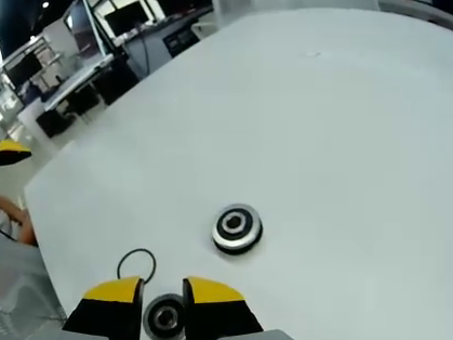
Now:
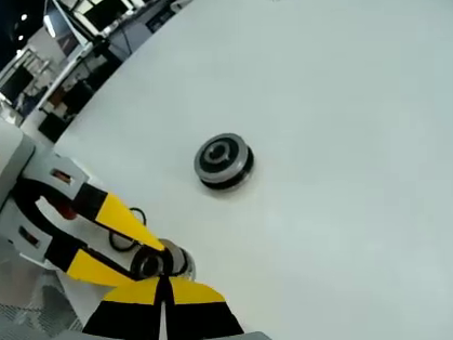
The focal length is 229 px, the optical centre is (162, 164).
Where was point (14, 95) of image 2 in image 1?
[19, 81]
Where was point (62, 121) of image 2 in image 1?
[61, 118]
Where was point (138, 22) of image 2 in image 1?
[157, 36]
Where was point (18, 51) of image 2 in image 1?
[32, 37]
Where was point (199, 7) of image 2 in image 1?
[224, 40]
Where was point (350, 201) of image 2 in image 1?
[334, 283]
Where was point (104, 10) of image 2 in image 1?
[125, 16]
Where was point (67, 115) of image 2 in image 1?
[67, 112]
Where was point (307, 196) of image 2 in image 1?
[301, 273]
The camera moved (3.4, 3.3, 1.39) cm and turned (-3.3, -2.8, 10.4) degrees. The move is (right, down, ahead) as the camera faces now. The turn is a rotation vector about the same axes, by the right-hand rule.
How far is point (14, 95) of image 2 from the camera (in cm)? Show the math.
Match in image 1: (19, 81)
Lens distortion: too large to triangulate
Depth ≈ 282.0 cm
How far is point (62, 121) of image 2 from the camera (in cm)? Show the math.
Match in image 1: (61, 118)
Lens distortion: too large to triangulate
Depth ≈ 343.8 cm
